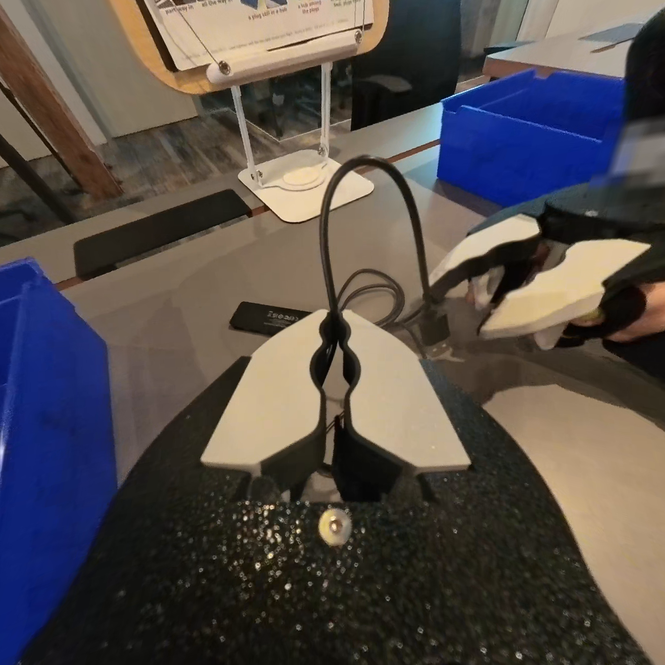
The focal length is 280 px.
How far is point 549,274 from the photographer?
0.144 m

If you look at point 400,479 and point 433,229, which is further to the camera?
point 433,229

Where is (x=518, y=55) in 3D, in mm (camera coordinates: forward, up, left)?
(653, 649, -435)

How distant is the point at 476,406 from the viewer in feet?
0.257

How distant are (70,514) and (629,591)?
1.053ft

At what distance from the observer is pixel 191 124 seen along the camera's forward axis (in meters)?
2.925

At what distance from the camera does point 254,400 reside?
3.13 inches

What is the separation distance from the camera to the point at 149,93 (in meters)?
2.745

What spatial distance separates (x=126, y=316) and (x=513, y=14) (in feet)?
15.471

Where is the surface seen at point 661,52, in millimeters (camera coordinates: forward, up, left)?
(130, 130, -153)

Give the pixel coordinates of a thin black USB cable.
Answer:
(363, 162)

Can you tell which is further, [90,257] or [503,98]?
[503,98]

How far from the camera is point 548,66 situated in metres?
0.586

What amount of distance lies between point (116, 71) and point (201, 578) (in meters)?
3.988

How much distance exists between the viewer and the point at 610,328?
6.18 inches

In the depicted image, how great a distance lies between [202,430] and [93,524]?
0.177m

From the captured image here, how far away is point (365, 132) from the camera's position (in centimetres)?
60.6
